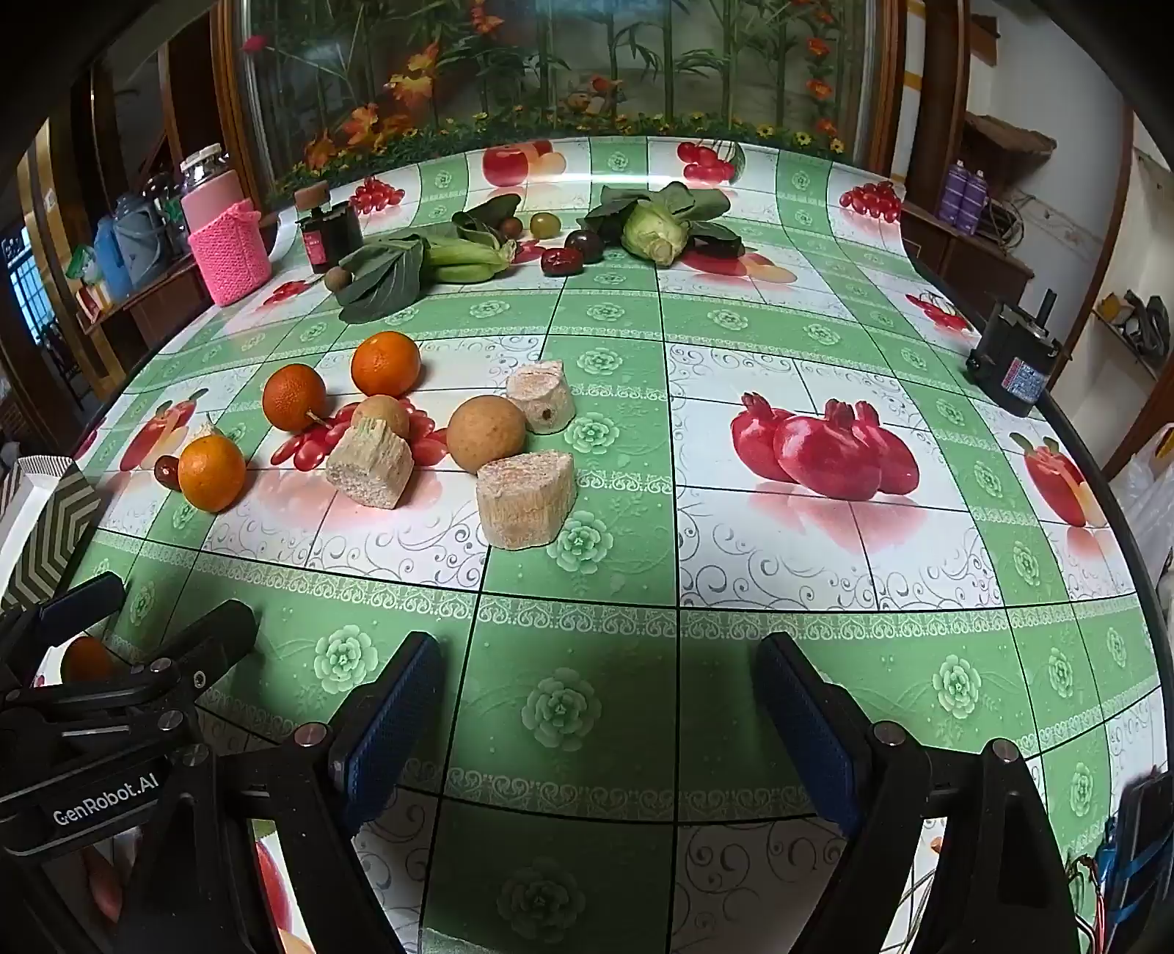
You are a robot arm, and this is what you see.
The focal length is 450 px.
Operator: The dark jar or the brown round fruit at pixel (x=486, y=428), farther from camera?
Robot: the dark jar
Operator: is the brown round fruit at pixel (x=486, y=428) thinner than 0.5 inches across
Robot: no
